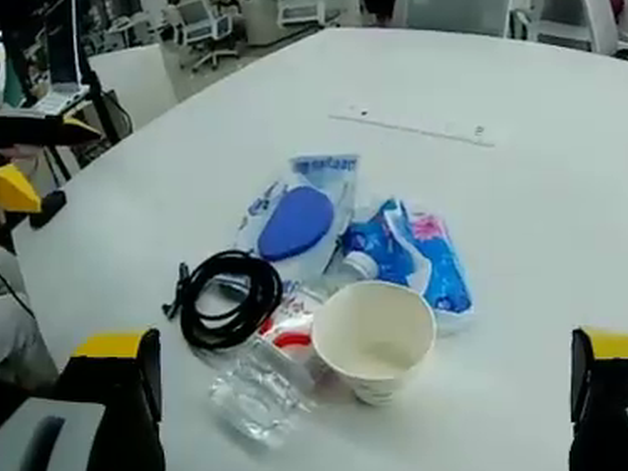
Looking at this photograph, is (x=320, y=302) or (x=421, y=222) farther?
(x=421, y=222)

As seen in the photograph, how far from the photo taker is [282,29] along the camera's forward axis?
3.453m

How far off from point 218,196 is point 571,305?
0.452 m

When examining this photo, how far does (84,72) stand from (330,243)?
873mm

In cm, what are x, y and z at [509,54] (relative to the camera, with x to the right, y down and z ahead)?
(48.6, -44.2, 69.9)

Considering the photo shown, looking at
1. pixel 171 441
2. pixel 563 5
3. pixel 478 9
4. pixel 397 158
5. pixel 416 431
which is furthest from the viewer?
pixel 563 5

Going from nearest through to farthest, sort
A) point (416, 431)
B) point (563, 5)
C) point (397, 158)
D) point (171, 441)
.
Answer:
point (416, 431), point (171, 441), point (397, 158), point (563, 5)

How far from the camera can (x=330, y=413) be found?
10.12 inches

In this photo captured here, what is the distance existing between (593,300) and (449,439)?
7.34 inches

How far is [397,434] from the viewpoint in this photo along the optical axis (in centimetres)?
23.2

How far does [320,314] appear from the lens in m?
0.231

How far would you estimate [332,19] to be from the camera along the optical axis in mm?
2713

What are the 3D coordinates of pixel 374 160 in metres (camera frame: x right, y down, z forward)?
(0.084, -0.104, 0.478)

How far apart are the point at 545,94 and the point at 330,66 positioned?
1.676 feet

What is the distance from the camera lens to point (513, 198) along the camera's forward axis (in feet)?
1.214

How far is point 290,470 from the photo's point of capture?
228 mm

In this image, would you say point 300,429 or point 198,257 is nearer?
point 300,429

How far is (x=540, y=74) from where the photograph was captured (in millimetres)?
591

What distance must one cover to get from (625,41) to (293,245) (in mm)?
2372

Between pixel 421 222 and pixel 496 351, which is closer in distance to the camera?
pixel 496 351

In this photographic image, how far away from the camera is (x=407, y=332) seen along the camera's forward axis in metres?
0.243

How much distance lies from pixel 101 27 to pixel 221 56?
2926 mm

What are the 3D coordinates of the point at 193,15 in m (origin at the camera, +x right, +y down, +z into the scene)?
(-1.478, -2.415, 3.316)
